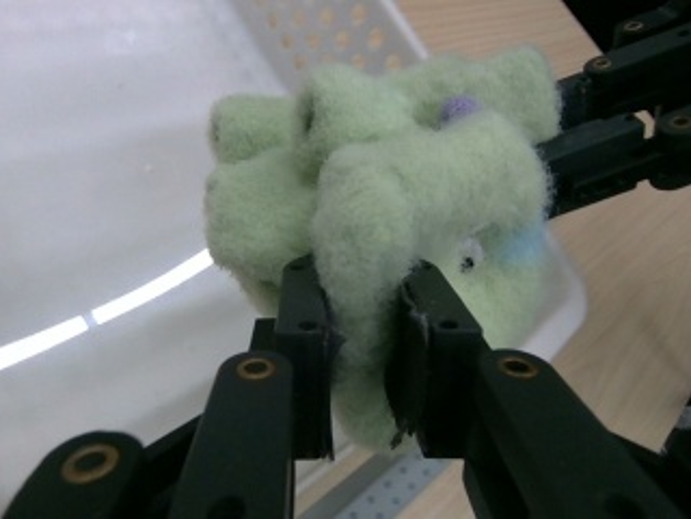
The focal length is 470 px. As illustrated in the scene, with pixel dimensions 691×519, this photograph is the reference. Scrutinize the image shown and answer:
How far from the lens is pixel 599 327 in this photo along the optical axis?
33.3 cm

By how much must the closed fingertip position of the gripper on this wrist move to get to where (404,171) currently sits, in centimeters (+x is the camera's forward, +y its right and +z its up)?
(-2.5, 0.8, 2.4)

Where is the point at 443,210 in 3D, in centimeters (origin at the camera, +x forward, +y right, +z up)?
(9.2, 1.9, 0.9)

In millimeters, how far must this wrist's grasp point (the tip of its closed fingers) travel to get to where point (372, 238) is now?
34

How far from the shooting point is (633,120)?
13.2cm

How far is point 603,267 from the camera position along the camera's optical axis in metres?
0.366

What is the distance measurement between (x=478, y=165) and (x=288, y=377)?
2.24 inches

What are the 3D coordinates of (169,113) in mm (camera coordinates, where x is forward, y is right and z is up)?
(235, -90, 75)

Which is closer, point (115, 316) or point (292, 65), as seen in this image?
point (115, 316)

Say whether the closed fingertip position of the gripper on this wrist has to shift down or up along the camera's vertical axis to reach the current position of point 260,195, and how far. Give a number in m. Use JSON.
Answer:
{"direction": "up", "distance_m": 0.021}

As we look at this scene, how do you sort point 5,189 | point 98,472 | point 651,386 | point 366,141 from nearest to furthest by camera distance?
1. point 98,472
2. point 366,141
3. point 5,189
4. point 651,386

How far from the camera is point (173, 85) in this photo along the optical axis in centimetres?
24.3

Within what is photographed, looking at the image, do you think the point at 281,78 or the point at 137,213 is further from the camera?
the point at 281,78

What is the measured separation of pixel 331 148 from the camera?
0.096 metres

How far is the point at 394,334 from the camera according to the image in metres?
0.090

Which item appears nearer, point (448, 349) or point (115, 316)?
point (448, 349)

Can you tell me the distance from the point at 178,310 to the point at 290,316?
13.6cm

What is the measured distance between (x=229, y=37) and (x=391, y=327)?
24.7cm

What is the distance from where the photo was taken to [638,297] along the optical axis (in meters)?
0.372

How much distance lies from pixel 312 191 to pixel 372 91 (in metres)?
0.026

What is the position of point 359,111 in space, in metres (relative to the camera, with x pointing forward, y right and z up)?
(0.098, 0.003, 0.031)

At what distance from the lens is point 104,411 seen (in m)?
0.168

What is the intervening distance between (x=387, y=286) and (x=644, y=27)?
14.4 centimetres

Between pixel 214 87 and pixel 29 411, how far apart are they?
183 millimetres

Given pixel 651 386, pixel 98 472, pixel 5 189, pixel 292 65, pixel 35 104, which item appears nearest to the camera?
pixel 98 472

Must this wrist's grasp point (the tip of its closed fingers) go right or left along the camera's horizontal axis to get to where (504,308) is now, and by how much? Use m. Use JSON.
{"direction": "right", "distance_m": 0.033}

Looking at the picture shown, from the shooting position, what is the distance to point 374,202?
0.082 m
